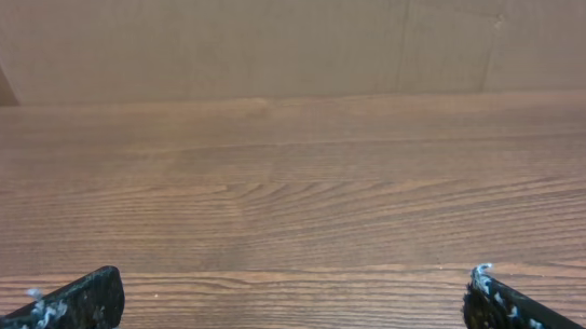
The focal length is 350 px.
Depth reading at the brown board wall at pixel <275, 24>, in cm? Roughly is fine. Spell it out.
Fifty-five centimetres.

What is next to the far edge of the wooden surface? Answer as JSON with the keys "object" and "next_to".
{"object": "brown board", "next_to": "far edge of the wooden surface"}

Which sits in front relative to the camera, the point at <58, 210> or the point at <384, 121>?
The point at <58, 210>.

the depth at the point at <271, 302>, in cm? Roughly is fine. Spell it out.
Twenty-seven centimetres.

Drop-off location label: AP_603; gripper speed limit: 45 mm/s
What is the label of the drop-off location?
The drop-off location label is AP_603.

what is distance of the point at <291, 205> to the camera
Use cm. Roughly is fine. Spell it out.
Thirty-seven centimetres.

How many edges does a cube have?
A cube has 12 edges.

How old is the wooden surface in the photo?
Can't tell from the photo.

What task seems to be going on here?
No clear task can be seen, as the gripper isn't holding anything and there are no objects in front of it to handle.

